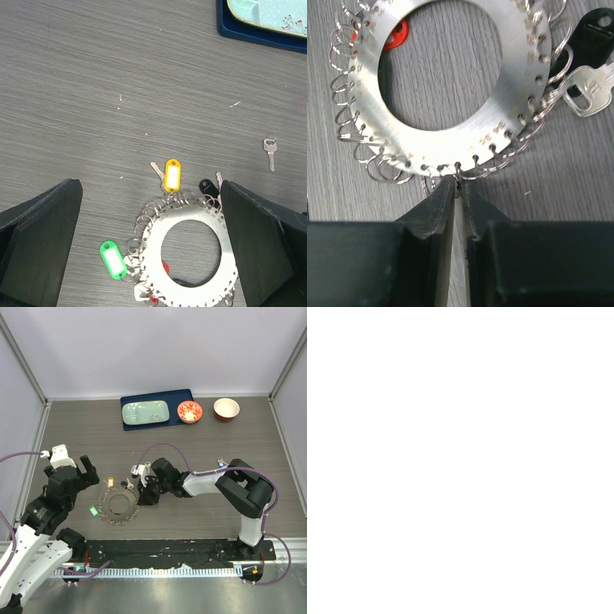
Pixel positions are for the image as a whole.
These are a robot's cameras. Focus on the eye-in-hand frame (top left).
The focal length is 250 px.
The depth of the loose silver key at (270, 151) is 39.7 cm.
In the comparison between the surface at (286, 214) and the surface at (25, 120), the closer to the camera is the surface at (286, 214).
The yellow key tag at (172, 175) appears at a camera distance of 35.2 cm.
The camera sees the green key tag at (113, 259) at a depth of 31.1 cm.
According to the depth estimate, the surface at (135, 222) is 33.2 cm from the camera.
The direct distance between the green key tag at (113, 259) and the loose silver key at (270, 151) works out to 28.5 cm.
